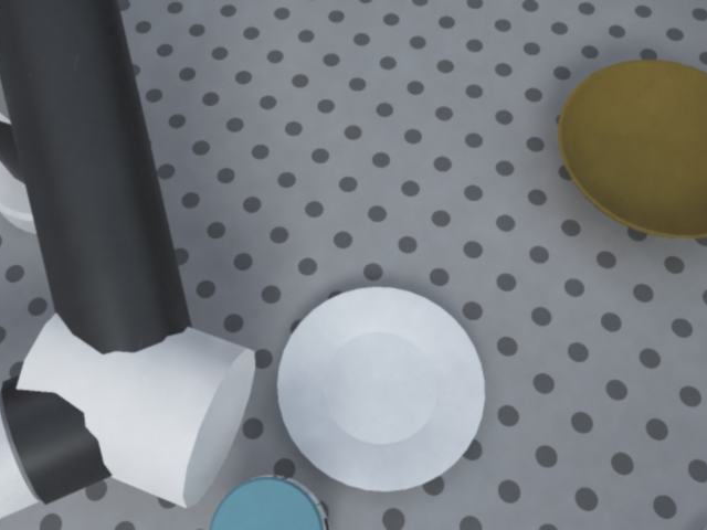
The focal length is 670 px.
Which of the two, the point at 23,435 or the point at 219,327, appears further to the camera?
the point at 219,327

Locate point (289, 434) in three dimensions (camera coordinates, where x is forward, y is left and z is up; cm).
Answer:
(47.7, 4.5, -12.1)

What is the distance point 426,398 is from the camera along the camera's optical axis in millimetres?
500

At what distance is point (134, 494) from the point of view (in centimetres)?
47.2

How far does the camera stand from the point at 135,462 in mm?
363

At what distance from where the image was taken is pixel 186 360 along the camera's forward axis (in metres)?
0.373

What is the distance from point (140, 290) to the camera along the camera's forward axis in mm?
376

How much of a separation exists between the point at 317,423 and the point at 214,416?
123 millimetres

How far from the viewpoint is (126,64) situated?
39.3cm

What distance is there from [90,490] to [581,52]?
0.563 metres

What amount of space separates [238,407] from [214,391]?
0.070 metres

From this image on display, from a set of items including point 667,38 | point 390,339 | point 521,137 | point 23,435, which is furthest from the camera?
point 667,38

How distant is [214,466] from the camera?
41.8cm

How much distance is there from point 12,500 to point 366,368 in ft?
0.825

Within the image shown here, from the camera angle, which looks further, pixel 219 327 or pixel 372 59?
pixel 372 59

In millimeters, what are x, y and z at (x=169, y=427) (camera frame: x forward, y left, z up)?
(356, 98, -87)

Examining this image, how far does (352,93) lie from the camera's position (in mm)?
615
